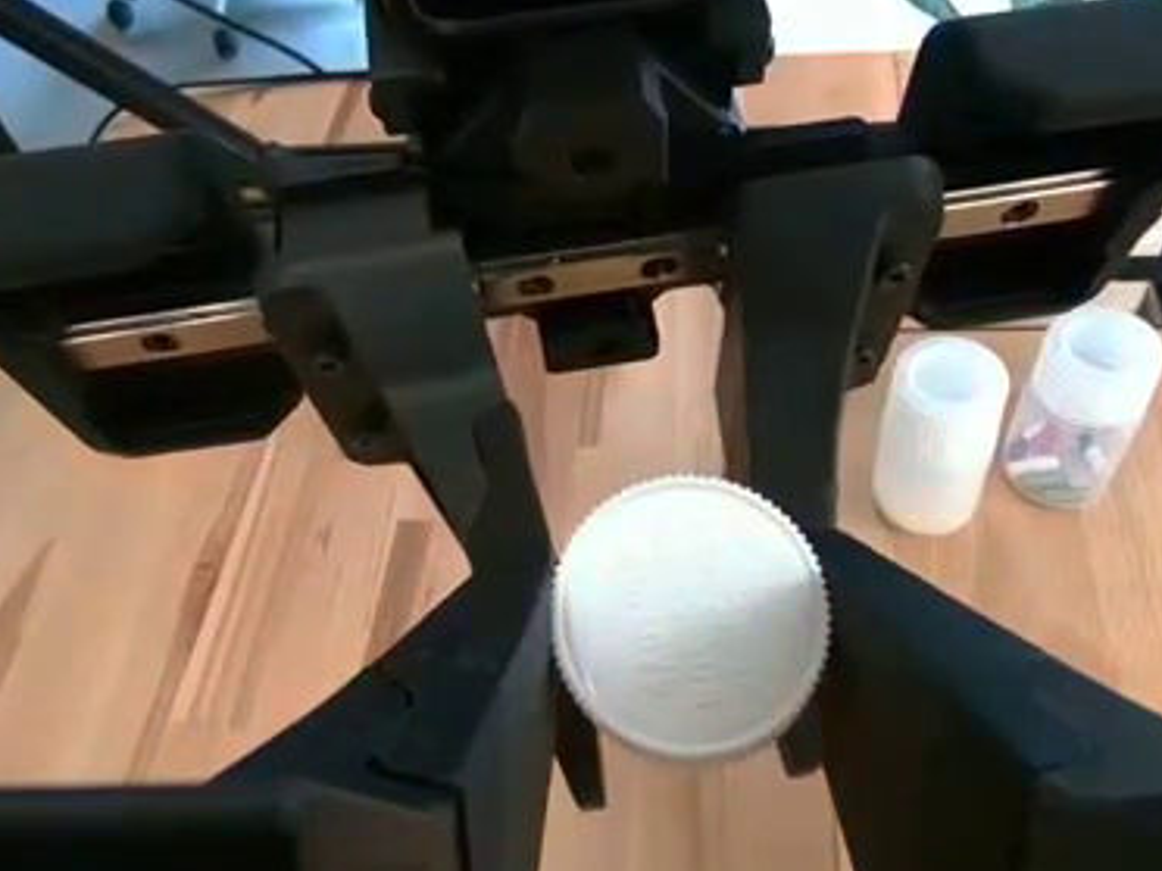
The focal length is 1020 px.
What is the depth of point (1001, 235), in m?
0.172
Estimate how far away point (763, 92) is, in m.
0.714
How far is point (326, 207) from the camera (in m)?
0.145
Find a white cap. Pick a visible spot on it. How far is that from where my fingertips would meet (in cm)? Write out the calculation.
Where the fingertips would meet: at (689, 574), depth: about 10.9 cm
White cap: at (685, 591), depth: about 9.3 cm
Ahead = object depth - fingertip depth = 9.3 - 10.9 = -1.6 cm
Right of the fingertips: about -0.2 cm
Down from the fingertips: about -0.1 cm
Distance = sqrt(ahead^2 + right^2 + down^2) = sqrt((-1.6)^2 + (-0.2)^2 + (-0.1)^2) = 1.6 cm
